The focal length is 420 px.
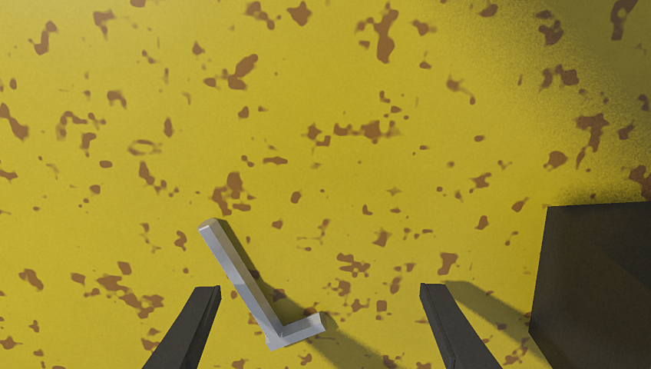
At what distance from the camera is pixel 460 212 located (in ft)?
0.489

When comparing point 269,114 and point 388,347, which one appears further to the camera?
point 388,347

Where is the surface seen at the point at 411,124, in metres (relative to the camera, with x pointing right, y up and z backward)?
(0.028, 0.020, -0.137)

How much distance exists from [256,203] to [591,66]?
11.7 centimetres

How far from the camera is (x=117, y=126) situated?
0.136 metres

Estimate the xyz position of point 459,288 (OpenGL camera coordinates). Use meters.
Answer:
(0.051, -0.040, -0.161)

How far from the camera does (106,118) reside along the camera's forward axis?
135mm

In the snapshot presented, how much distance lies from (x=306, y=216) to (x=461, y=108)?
2.51 inches

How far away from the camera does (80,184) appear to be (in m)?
0.144

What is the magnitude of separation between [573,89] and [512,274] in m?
0.069

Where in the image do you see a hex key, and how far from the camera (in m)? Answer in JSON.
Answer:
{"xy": [255, 294], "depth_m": 0.153}

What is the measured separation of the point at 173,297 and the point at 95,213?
0.138 feet

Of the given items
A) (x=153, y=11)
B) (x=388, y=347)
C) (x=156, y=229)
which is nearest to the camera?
(x=153, y=11)

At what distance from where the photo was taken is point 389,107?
13.5cm

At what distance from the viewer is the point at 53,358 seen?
0.171 m

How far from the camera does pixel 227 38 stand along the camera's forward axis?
127 mm

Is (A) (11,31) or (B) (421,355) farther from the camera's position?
(B) (421,355)

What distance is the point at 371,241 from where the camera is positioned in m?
0.153
